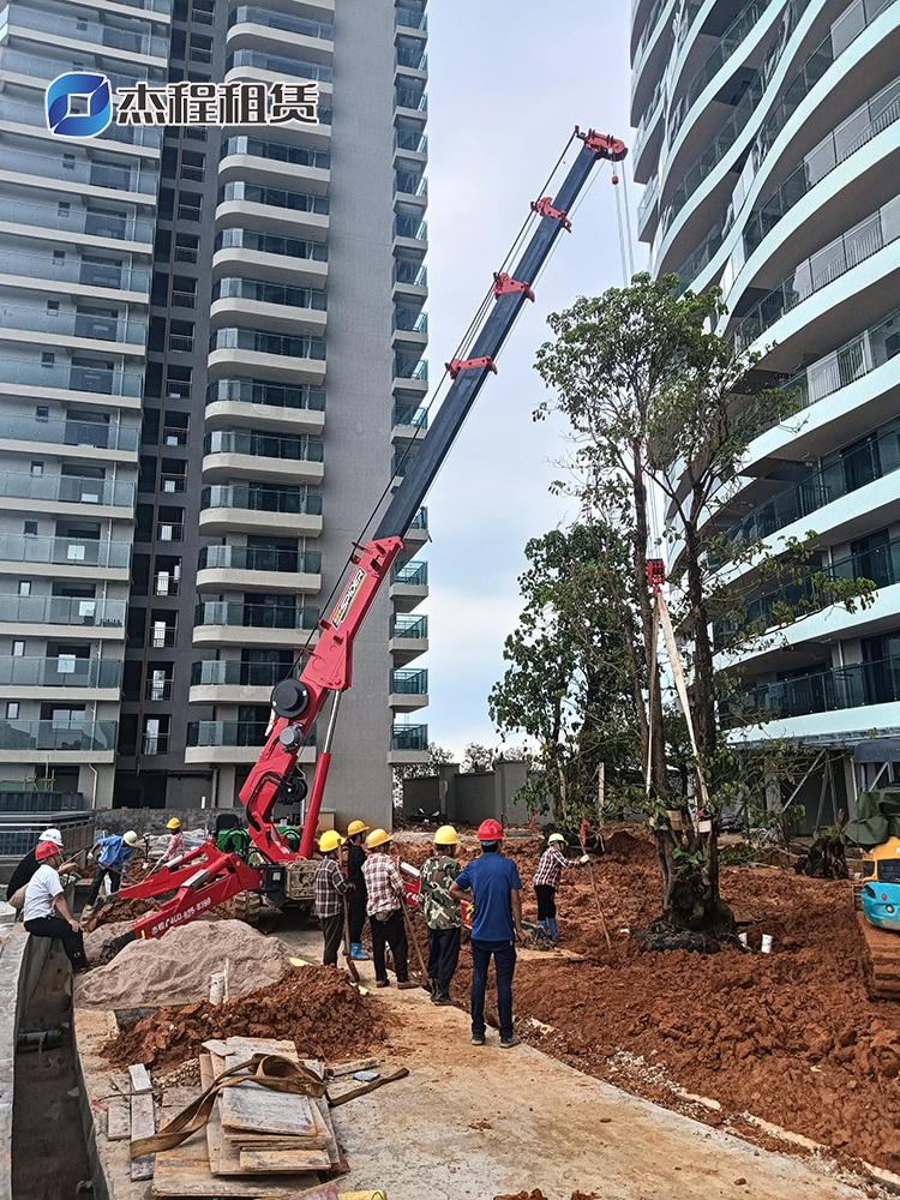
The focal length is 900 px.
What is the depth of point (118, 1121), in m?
6.03
